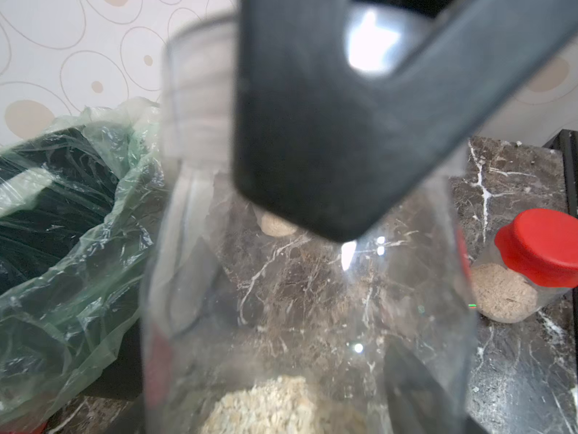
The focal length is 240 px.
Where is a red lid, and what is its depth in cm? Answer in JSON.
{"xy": [547, 245], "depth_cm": 22.4}
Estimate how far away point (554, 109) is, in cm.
48.6
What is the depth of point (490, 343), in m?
0.294
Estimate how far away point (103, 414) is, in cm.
30.6
